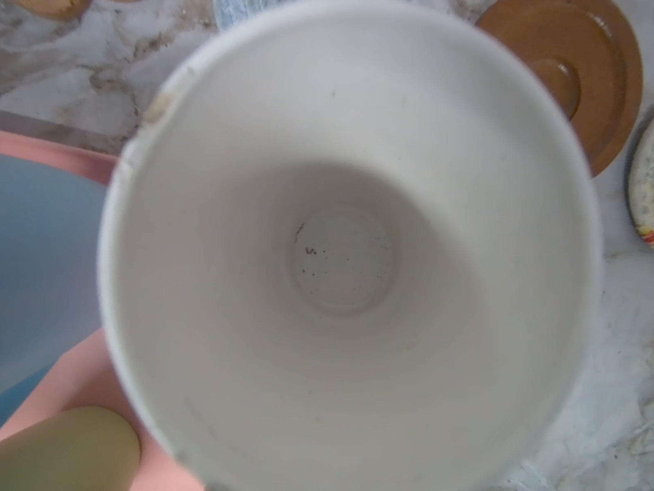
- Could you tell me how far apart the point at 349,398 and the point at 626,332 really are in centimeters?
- 22.5 centimeters
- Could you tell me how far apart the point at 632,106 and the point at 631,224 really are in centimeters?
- 6.9 centimeters
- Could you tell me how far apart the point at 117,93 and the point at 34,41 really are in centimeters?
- 4.7 centimeters
